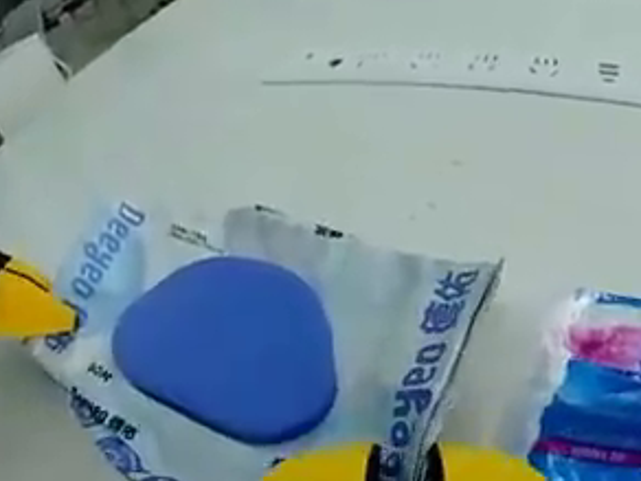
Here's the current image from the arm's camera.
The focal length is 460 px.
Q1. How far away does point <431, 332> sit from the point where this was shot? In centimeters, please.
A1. Maybe 14.7 cm.

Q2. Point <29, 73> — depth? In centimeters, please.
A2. Maybe 163.2 cm.

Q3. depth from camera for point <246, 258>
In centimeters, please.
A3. It's about 20.8 cm away.

